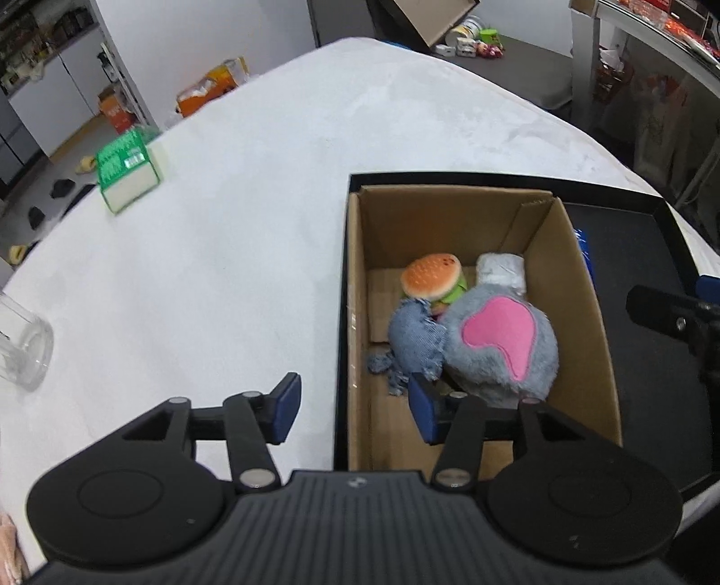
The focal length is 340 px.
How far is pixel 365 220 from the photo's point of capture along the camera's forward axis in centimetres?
22.1

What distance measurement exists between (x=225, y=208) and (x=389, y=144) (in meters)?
0.205

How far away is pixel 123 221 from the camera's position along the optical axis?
380 millimetres

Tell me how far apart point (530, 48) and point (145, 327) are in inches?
38.36

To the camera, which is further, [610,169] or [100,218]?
[100,218]

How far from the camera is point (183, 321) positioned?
0.943ft

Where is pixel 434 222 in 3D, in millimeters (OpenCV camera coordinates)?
(54, -52, 219)

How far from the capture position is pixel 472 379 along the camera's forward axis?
0.178 metres

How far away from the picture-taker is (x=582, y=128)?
54.1 centimetres

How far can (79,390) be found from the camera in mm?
266

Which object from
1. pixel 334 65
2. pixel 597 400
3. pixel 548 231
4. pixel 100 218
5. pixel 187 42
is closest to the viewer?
pixel 597 400

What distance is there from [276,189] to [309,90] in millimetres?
235

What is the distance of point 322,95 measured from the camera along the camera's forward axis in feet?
1.454

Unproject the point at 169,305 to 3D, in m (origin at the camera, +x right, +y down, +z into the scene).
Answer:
(-0.185, 0.007, 0.299)

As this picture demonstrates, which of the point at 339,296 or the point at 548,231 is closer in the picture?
the point at 548,231

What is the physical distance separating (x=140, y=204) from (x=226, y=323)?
27.2 cm

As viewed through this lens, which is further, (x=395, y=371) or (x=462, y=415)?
(x=395, y=371)

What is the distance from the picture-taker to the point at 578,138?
33.6cm

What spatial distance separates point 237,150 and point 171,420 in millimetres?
419

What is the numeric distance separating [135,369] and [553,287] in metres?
0.363

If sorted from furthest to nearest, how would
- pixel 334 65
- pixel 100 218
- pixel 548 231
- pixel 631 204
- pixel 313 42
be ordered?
pixel 313 42 → pixel 334 65 → pixel 100 218 → pixel 631 204 → pixel 548 231

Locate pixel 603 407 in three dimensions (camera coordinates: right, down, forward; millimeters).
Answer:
(134, 59, 137)

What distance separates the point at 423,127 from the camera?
0.374 metres
